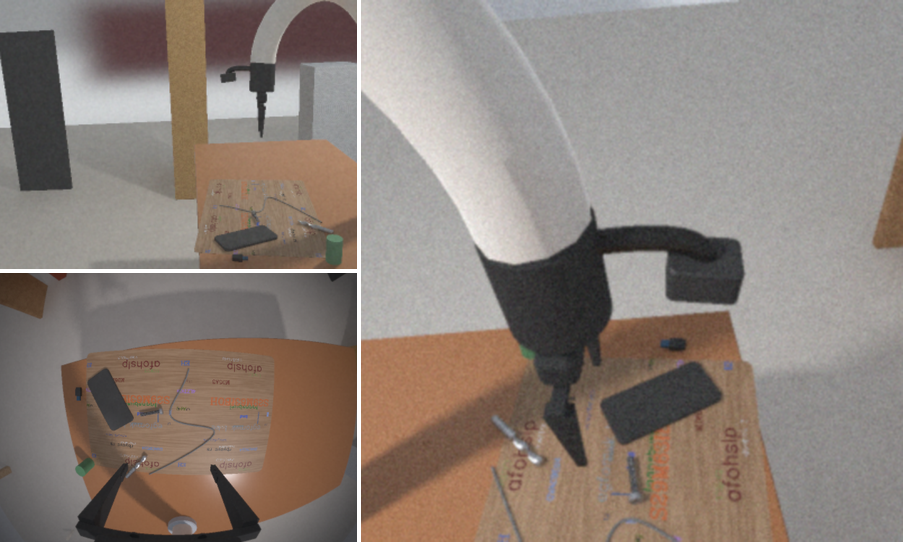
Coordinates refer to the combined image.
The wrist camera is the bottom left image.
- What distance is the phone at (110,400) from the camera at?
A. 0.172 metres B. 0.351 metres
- B. 0.351 metres
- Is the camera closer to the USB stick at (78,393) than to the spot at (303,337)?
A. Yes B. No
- A. Yes
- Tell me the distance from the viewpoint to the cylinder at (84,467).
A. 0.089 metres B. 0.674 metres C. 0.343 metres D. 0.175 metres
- C. 0.343 metres
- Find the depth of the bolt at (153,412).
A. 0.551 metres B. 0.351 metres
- B. 0.351 metres
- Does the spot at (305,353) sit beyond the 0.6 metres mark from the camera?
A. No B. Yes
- A. No
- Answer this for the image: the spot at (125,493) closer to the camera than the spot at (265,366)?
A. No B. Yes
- A. No
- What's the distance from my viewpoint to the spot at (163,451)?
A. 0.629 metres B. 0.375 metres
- B. 0.375 metres
